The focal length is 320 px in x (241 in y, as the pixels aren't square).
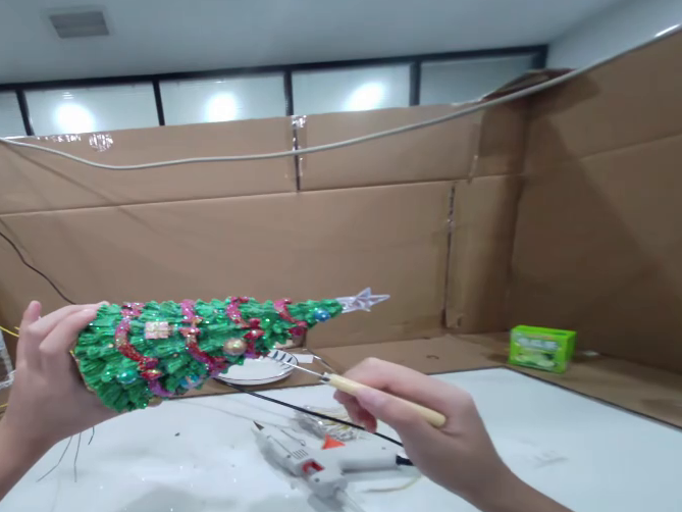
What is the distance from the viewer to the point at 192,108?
247.9cm

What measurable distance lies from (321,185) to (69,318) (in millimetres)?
634

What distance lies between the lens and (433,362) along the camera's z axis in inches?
27.21

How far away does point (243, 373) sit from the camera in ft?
1.665

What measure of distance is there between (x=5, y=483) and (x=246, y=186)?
2.166ft

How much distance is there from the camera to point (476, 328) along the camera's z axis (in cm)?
91.4

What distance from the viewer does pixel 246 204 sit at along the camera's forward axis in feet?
2.182

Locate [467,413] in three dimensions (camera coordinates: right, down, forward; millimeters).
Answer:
(70, 122, 219)

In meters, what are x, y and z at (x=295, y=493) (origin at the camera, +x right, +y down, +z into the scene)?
(-0.030, 0.310, 0.287)

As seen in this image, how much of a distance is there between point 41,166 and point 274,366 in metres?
0.656

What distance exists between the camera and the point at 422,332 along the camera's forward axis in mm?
853

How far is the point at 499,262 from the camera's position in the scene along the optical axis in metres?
0.918

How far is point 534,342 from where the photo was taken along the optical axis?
2.308ft

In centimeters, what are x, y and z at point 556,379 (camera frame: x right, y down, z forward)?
(31.0, 26.3, 65.8)

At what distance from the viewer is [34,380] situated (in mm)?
129
